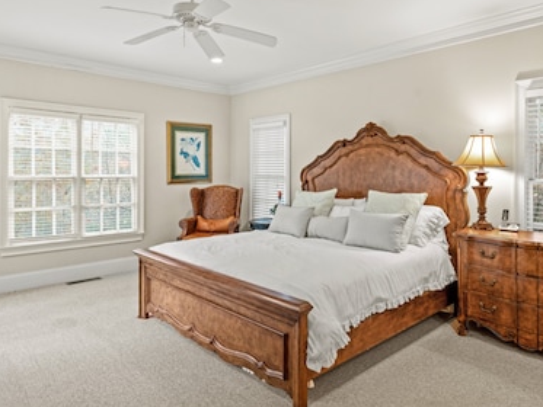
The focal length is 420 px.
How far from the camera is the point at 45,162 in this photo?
5192 mm

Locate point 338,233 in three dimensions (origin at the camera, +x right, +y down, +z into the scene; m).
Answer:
(0.67, 0.29, 4.08)

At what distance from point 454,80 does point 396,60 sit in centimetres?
76

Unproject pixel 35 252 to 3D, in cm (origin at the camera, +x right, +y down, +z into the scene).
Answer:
(-278, 57, 517)

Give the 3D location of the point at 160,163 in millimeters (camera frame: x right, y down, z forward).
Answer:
(-1580, -591, 6136)

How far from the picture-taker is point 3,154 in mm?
4891

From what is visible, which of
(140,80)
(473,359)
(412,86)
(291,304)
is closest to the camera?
(291,304)

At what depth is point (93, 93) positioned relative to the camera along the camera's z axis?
5467mm

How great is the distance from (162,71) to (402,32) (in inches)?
131

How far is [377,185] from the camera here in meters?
4.65

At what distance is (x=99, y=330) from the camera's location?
12.4 ft

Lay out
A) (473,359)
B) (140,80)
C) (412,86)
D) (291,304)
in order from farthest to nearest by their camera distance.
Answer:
(140,80)
(412,86)
(473,359)
(291,304)

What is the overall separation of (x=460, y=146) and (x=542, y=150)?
2.40 feet

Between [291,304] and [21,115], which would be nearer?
[291,304]

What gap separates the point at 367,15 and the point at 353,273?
2.33 m

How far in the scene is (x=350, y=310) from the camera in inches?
109

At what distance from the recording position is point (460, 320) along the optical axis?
11.5ft

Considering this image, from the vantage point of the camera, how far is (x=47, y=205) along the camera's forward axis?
5249 mm

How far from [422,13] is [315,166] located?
2305 millimetres

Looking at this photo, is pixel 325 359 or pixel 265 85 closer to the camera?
pixel 325 359

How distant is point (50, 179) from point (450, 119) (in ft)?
15.3

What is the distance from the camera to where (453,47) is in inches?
159

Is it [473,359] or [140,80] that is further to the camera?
[140,80]
